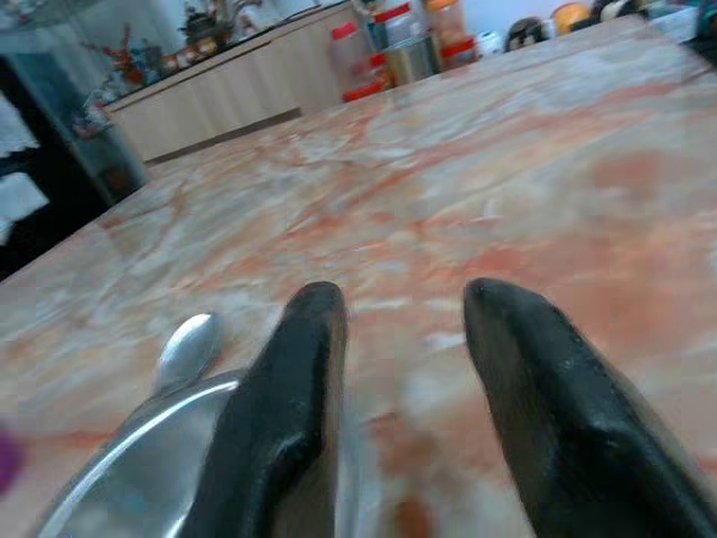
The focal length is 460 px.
**Question:** Which of these two is further from the camera: the spoon at x=184, y=349, the spot at x=571, y=136?
**Answer:** The spot at x=571, y=136.

**Question:** Determine whether the spot at x=213, y=361 is positioned farther from the camera than the spot at x=362, y=214.
**Answer:** No.

**Question:** the camera and the spot at x=564, y=159 less than 20 inches apart?
**Answer:** Yes.

**Question:** Camera distance of the spot at x=198, y=278? (in inches)
**Answer:** 15.6 inches.

**Question:** The spot at x=415, y=177 vs the spot at x=355, y=130: is the first one nearer the camera?
**Answer:** Yes.

**Question:** What's the length of the vector from the spoon at x=184, y=349 to the spot at x=198, y=278? (in inches)
**Answer:** 5.3 inches.

